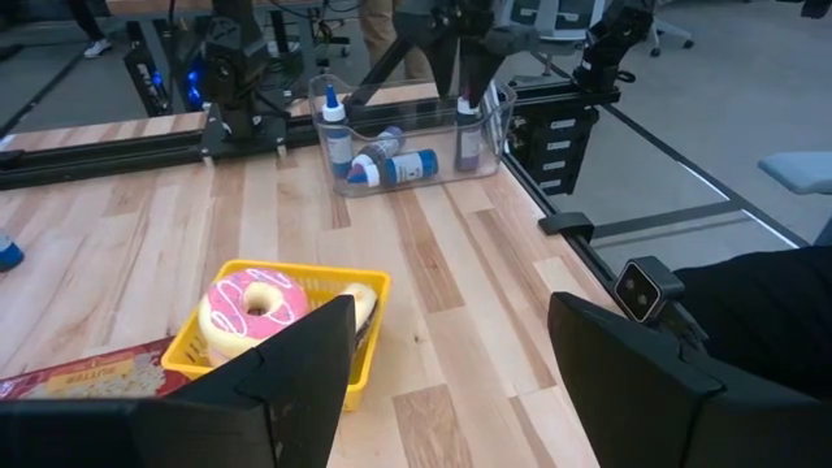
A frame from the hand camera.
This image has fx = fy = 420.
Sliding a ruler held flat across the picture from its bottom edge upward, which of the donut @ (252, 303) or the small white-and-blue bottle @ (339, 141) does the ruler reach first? The donut
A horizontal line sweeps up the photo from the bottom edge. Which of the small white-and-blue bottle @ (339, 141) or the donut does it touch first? The donut
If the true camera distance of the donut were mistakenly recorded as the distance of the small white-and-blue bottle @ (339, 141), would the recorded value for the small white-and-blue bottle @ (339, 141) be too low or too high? Too low
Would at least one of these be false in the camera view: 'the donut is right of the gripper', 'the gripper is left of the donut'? Yes
